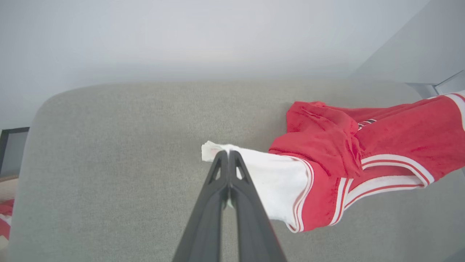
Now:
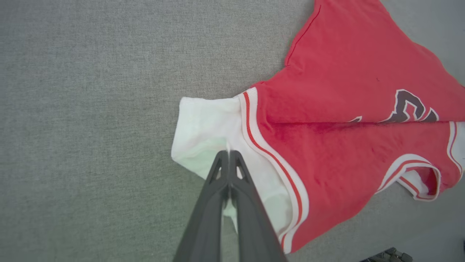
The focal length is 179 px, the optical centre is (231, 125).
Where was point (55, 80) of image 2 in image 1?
[159, 235]
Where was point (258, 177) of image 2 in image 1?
out of view
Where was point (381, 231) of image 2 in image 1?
out of view
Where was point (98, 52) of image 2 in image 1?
[179, 215]
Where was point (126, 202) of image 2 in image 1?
out of view
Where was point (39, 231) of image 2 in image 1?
out of view
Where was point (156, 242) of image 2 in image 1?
out of view
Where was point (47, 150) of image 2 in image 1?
out of view
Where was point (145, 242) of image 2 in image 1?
out of view
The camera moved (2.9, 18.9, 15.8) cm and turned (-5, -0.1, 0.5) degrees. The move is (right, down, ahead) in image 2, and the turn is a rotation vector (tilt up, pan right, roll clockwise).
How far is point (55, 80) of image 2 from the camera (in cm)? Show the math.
Match in image 1: (159, 235)
Lens distortion: too large to triangulate
Estimated depth ~ 13.9 cm
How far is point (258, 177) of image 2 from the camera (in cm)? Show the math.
Match in image 1: out of view, so can't triangulate
Estimated depth ~ 13.9 cm
